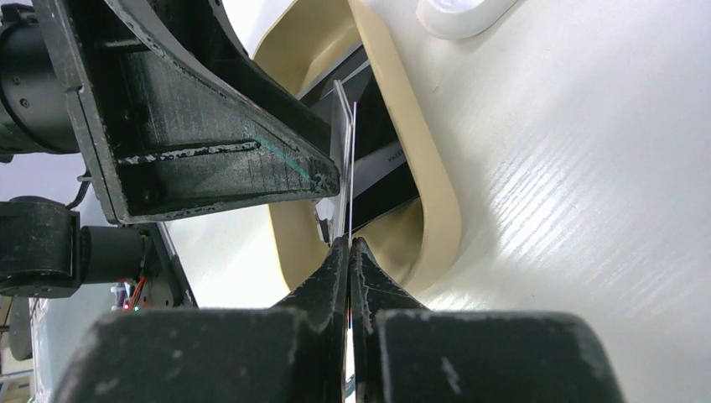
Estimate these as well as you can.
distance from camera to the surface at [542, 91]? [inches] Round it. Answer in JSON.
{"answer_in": 7}

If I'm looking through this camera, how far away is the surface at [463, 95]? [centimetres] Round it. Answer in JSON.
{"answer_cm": 19}

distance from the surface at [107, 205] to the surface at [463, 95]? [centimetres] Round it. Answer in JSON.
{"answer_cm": 17}

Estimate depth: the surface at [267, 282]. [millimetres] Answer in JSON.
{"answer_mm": 282}

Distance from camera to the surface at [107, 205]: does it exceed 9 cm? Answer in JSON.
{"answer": true}

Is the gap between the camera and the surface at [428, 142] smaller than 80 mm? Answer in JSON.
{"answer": false}

